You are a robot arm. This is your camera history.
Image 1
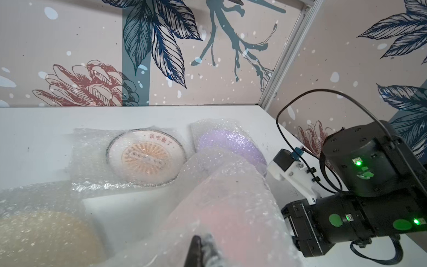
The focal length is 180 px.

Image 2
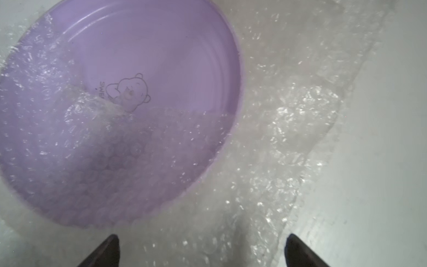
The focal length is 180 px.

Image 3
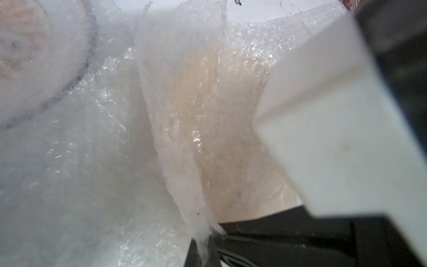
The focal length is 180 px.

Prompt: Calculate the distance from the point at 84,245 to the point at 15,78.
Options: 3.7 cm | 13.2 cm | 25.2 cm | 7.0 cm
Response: 13.2 cm

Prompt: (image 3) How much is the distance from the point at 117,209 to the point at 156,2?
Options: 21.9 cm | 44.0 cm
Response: 21.9 cm

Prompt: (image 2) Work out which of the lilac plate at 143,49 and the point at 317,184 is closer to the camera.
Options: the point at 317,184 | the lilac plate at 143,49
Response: the point at 317,184

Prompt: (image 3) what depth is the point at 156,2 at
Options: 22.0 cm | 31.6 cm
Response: 22.0 cm

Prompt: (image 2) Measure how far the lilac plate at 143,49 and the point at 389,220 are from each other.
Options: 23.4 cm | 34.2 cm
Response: 23.4 cm

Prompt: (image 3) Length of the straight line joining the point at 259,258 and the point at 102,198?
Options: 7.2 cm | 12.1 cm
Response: 12.1 cm

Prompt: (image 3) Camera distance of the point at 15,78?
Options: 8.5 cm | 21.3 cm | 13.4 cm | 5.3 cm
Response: 13.4 cm

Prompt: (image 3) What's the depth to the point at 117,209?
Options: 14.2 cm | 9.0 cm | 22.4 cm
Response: 14.2 cm

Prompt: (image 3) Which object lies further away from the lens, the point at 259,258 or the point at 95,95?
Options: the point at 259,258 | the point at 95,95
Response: the point at 95,95

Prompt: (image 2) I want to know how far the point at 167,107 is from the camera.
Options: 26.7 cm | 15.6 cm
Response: 15.6 cm

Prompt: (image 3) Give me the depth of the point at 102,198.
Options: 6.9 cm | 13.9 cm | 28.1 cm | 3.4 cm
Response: 13.9 cm

